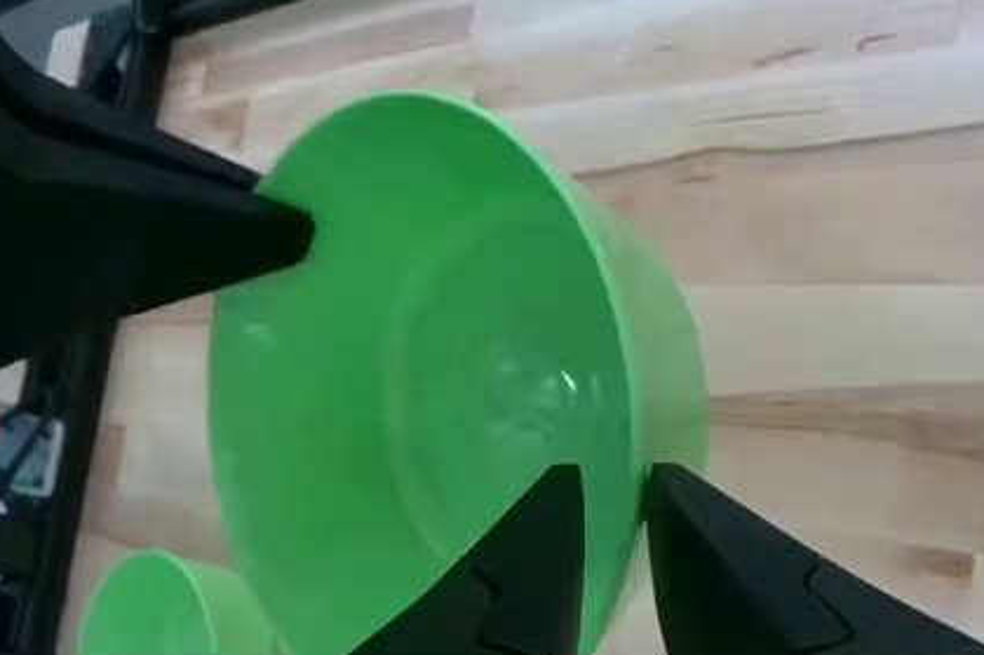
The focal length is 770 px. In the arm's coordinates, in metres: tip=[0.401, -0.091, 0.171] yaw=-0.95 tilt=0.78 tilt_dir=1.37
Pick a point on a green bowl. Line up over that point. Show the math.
Green bowl: pixel (468, 353)
Where the gripper would land: (892, 509)
Offset right in the picture ≈ -0.066 m
Offset up in the picture ≈ 0.036 m
Picture right, in the arm's axes = (cos(yaw), sin(yaw)) = (cos(-0.95), sin(-0.95)) = (0.582, -0.813)
Picture up, in the arm's axes = (-sin(yaw), cos(yaw)) = (0.813, 0.582)
Move = offset right × picture right + offset up × picture up = -0.066 × (0.582, -0.813) + 0.036 × (0.813, 0.582) = (-0.009, 0.075) m
Goal = tip + move = (0.401, -0.091) + (-0.009, 0.075) = (0.392, -0.016) m
Distance to move = √((-0.009)² + 0.075²) = 0.076 m
Lined up already (within 0.02 m)? 0.076 ≥ 0.02, so no
